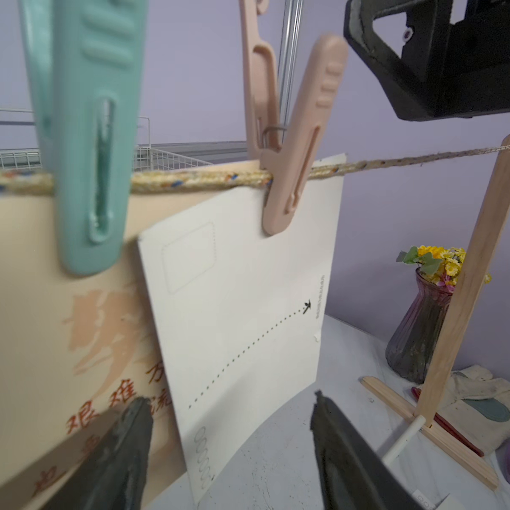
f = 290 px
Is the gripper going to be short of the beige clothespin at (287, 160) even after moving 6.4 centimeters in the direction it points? nope
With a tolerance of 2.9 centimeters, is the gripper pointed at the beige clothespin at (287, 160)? nope
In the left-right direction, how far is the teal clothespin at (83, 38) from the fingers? 0.025 meters to the left
